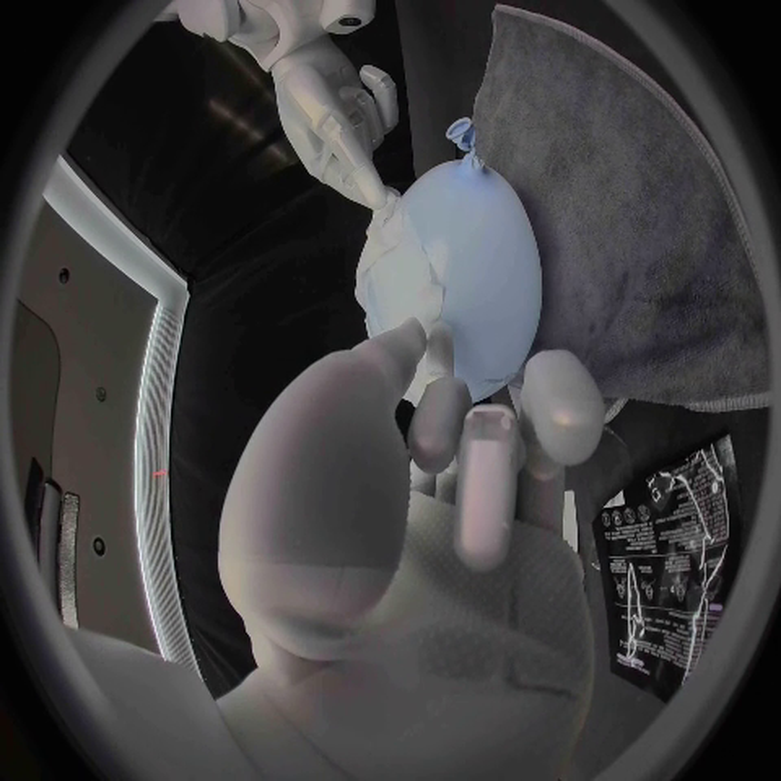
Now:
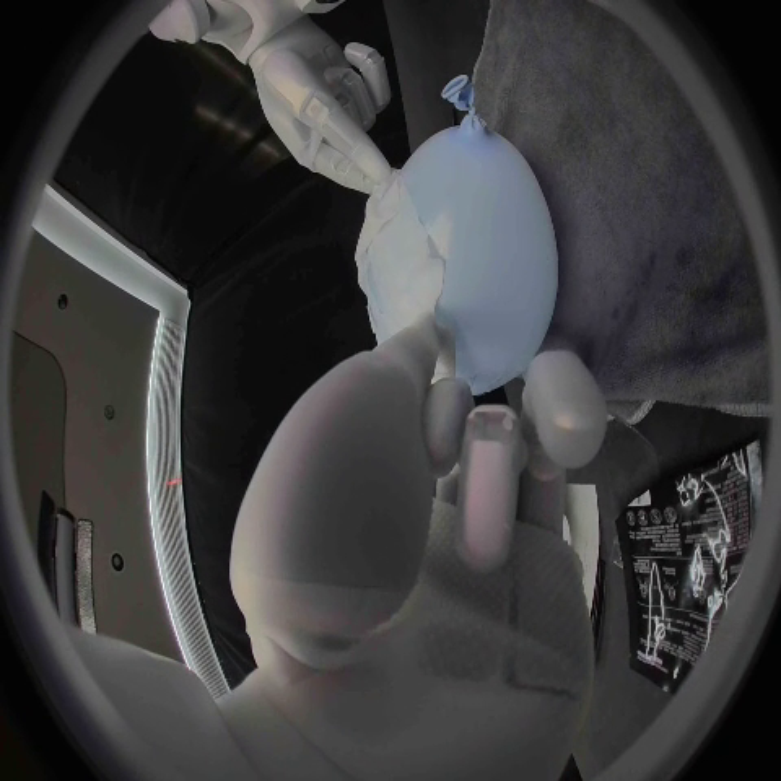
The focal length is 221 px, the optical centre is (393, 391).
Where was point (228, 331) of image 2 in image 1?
[225, 327]
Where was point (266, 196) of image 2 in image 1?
[271, 198]
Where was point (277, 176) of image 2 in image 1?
[283, 181]
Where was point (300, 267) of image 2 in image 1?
[300, 272]
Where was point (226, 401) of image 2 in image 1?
[219, 397]
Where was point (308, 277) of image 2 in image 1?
[307, 282]
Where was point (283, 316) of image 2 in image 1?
[281, 318]
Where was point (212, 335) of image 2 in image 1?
[208, 330]
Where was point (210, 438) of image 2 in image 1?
[200, 432]
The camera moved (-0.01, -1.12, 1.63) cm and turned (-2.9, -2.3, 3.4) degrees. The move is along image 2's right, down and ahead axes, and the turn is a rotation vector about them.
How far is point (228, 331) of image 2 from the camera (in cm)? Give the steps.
In image 1: (225, 327)
Lens distortion: too large to triangulate
Depth ≈ 87.2 cm
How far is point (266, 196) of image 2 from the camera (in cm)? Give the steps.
In image 1: (271, 198)
Lens distortion: too large to triangulate
Depth ≈ 79.1 cm
